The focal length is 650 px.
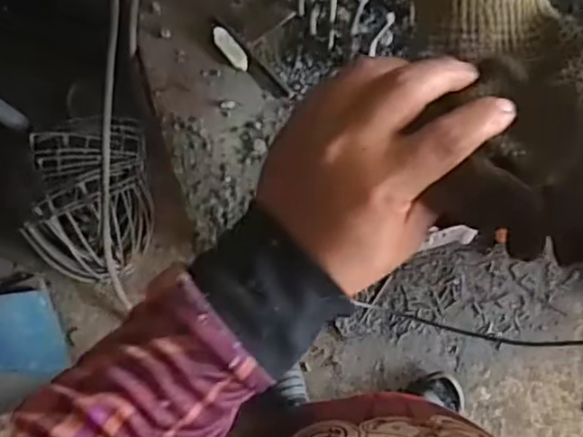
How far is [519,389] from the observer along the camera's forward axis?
3.967 feet

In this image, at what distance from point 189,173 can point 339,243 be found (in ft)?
0.645

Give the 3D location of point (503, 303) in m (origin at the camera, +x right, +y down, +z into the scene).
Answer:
(0.422, 0.168, 1.236)

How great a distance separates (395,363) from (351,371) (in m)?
0.086

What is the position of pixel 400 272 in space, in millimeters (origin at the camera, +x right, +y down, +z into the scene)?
(222, 108, 1274)

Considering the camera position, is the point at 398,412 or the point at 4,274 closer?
the point at 398,412

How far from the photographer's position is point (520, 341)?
1218 mm

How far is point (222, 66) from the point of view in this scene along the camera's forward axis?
0.481m

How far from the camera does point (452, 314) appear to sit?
1.251 meters

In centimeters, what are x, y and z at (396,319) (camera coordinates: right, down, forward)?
(21.1, 20.0, 126.2)

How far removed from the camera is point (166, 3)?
1.630 feet

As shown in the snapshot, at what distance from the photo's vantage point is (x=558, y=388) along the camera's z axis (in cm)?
119.6

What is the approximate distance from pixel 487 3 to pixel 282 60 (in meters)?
0.188

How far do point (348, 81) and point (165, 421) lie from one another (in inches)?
6.74

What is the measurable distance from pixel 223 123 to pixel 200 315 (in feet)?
0.681

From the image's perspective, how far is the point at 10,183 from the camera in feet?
4.621

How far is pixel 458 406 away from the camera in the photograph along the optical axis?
1202 mm

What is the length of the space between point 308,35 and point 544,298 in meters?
0.934

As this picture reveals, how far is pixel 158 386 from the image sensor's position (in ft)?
0.959
